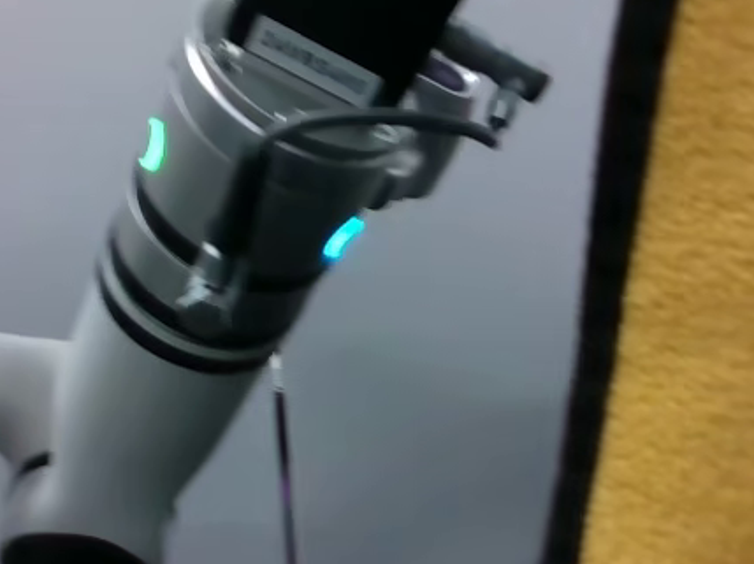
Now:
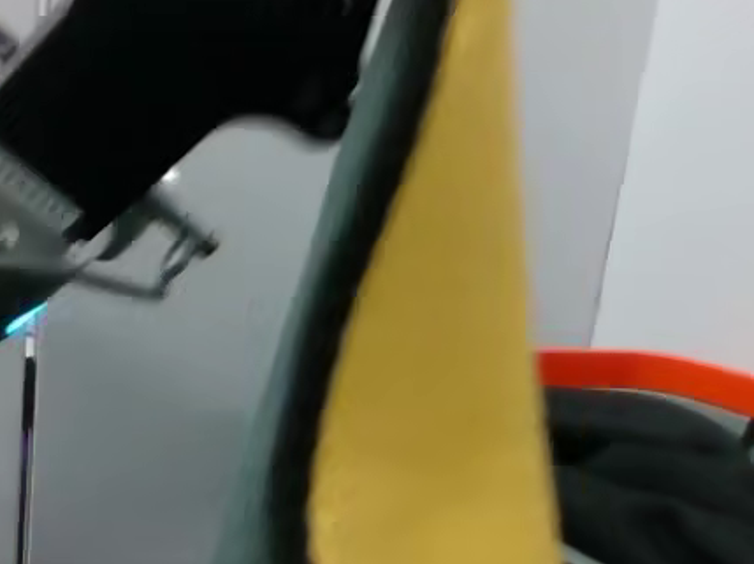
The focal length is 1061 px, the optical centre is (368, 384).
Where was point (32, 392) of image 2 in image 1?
[285, 428]
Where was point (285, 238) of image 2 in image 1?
[516, 233]
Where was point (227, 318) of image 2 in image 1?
[467, 327]
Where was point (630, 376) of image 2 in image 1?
out of view
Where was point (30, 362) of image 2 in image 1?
[280, 399]
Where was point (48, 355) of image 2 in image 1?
[295, 389]
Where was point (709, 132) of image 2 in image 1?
out of view
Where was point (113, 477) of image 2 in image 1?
[374, 505]
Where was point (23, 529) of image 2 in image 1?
out of view
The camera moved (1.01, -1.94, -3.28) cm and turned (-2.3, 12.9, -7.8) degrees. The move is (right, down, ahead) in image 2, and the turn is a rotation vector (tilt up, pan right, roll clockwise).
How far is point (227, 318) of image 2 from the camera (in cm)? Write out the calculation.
In image 1: (467, 327)
Lens distortion: small
With the camera's turn undone = (467, 327) rotated by (2.3, -12.9, 7.8) degrees = (238, 282)
Disparity in y = 282 − 318 = -36 px
Pixels from centre = 282 − 384 = -102 px
Depth = (focal length × move down − pixels from centre × move ahead) / disparity = (1061 × (-1.94) − (-102) × (-3.28)) / (-36) = (-2058.34 − 334.56) / (-36) = -2392.9 / (-36) = 66.5 cm
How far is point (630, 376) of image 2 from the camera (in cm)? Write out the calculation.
In image 1: out of view, so can't triangulate
Estimated depth ≈ 66.0 cm
